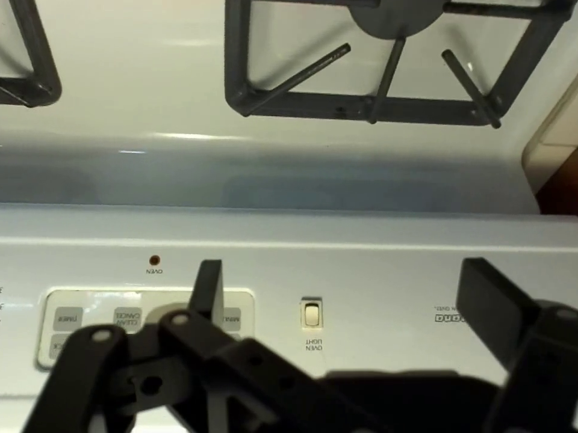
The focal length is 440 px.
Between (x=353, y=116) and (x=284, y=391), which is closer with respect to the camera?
(x=284, y=391)

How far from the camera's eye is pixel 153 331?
0.114m

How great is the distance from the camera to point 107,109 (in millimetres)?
393

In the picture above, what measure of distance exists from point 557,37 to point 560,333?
1.165 ft

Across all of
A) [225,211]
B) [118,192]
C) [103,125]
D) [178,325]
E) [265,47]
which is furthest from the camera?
[118,192]

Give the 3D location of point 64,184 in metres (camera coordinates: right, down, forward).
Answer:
(-0.231, -0.032, 0.440)

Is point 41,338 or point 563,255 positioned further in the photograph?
point 563,255

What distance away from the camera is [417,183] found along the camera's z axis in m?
0.467

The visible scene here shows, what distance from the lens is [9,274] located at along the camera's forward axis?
296 mm

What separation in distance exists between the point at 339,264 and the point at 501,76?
236 mm

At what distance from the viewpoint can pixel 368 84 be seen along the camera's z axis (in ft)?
1.338

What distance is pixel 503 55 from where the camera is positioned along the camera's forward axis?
39.7cm

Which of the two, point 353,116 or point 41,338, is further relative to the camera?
point 353,116

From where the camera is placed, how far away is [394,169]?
18.17 inches

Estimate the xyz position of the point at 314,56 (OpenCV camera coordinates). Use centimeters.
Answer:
(2.2, -13.8, 38.3)

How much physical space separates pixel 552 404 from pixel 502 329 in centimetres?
6.0

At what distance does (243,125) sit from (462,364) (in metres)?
0.268

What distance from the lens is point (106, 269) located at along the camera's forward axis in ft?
1.006

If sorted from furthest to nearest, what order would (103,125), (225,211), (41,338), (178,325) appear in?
1. (103,125)
2. (225,211)
3. (41,338)
4. (178,325)

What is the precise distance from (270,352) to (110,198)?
1.292 feet

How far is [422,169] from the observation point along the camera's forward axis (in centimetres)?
46.4

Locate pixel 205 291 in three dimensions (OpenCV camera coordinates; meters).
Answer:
(-0.025, 0.022, 0.130)

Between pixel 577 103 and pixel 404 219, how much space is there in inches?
8.28
